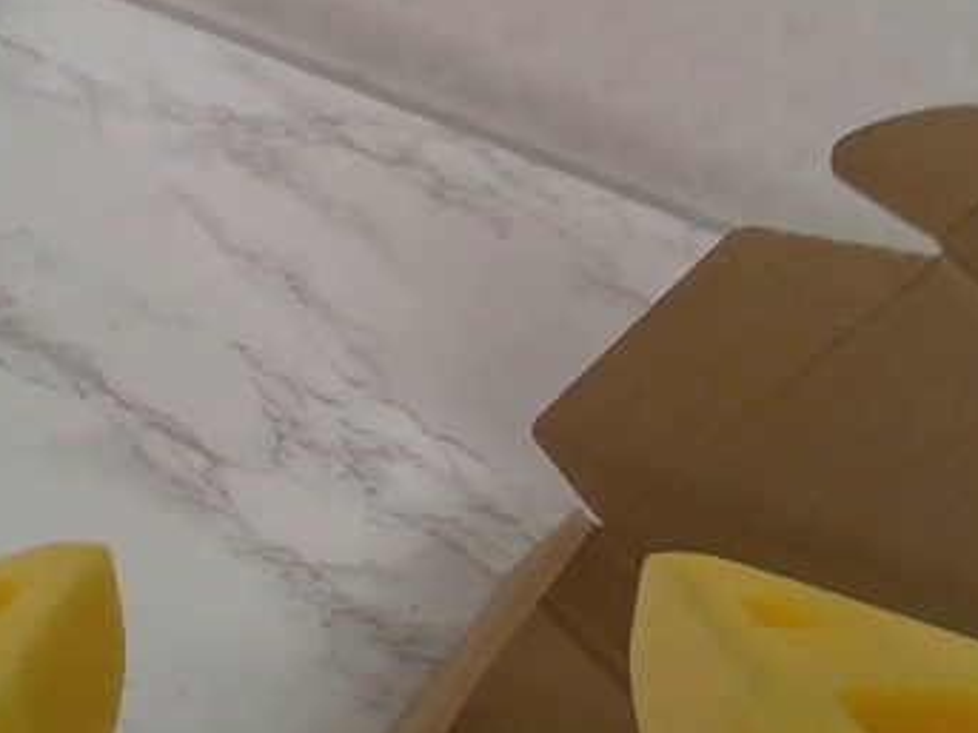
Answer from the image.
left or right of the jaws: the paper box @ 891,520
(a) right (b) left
a
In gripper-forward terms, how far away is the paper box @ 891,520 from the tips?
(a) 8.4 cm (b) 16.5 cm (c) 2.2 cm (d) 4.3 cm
b
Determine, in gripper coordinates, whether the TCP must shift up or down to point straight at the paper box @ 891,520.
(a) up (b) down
b
